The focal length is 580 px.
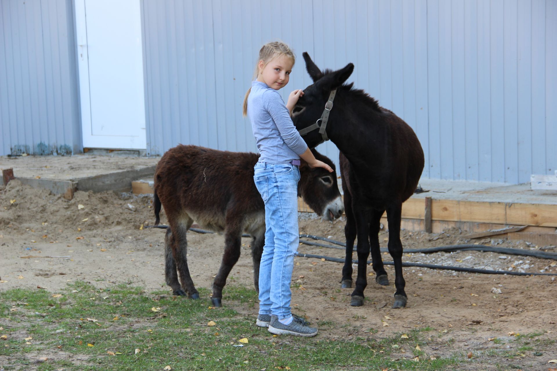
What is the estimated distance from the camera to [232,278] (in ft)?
19.6

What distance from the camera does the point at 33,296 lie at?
5.21 metres

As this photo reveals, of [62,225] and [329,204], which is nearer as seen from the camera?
[329,204]

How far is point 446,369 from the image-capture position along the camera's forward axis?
142 inches

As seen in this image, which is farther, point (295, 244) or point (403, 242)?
point (403, 242)

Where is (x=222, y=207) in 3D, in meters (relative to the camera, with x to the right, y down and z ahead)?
(-0.50, 0.20, 5.11)

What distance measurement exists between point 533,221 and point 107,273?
473 centimetres

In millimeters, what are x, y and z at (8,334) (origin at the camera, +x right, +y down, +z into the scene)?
(-1986, 1099, 4262)

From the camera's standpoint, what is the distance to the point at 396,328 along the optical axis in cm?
443

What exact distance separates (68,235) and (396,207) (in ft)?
15.8

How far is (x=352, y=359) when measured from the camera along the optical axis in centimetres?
379

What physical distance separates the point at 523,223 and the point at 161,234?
465 cm

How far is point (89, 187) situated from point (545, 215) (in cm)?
643

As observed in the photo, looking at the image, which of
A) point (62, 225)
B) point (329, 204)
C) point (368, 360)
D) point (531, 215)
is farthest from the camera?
point (62, 225)

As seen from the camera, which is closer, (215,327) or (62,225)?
(215,327)

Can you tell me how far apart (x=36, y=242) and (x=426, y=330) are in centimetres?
527

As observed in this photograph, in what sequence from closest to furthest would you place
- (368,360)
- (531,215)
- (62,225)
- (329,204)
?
(368,360), (329,204), (531,215), (62,225)

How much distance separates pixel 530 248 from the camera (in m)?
6.42

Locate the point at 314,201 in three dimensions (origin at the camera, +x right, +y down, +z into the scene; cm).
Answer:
(33, 14, 522)

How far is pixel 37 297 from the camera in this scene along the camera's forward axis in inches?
204

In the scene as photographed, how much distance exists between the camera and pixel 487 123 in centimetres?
779

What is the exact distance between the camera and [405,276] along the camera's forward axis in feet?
19.9

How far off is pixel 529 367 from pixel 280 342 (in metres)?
1.62
